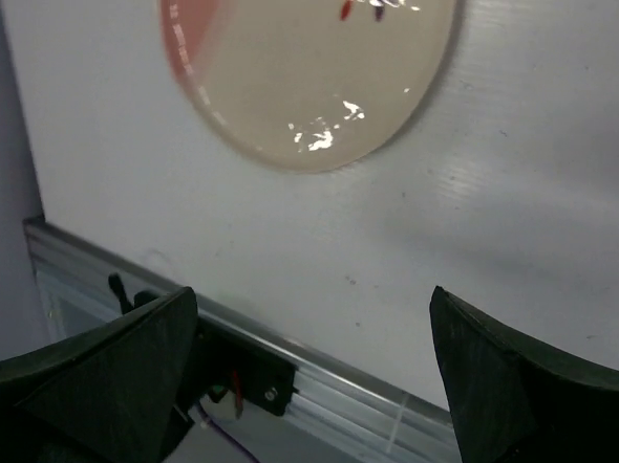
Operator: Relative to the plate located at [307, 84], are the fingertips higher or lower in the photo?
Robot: lower
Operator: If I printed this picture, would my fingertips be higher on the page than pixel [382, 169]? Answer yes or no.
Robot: no
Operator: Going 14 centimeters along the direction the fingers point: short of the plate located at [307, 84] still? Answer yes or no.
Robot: yes
